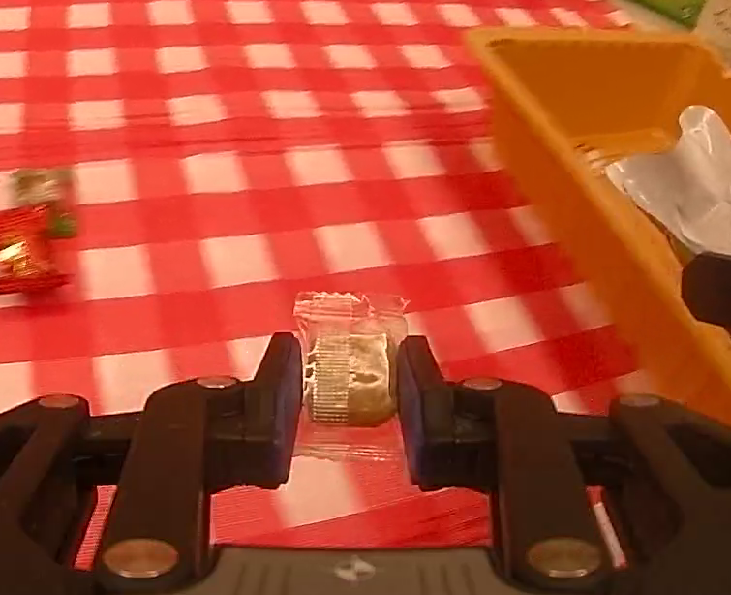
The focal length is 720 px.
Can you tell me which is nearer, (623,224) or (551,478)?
(551,478)

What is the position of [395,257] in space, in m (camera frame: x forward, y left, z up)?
(0.341, -0.014, 0.019)

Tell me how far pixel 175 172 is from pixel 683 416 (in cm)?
29.6

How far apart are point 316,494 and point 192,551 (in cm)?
19.7

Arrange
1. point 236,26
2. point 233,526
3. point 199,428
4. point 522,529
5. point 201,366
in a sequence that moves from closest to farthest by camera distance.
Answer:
point 522,529, point 199,428, point 233,526, point 201,366, point 236,26

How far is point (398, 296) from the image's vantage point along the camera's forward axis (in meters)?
0.327

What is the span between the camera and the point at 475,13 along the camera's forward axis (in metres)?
0.528

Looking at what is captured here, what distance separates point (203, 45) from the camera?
42.4 centimetres

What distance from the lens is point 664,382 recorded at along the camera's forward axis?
1.016 feet

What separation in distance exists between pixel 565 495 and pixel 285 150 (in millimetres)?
319

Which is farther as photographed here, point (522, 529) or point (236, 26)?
point (236, 26)

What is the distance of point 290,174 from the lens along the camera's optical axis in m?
0.361

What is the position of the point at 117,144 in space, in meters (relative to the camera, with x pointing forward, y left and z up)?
(0.345, 0.126, 0.075)

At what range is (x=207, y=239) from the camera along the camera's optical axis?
0.322 meters

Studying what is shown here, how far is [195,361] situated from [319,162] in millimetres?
139

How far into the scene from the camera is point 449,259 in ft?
1.147

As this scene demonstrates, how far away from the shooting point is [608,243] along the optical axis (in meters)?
0.314

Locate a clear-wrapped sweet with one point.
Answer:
(350, 371)
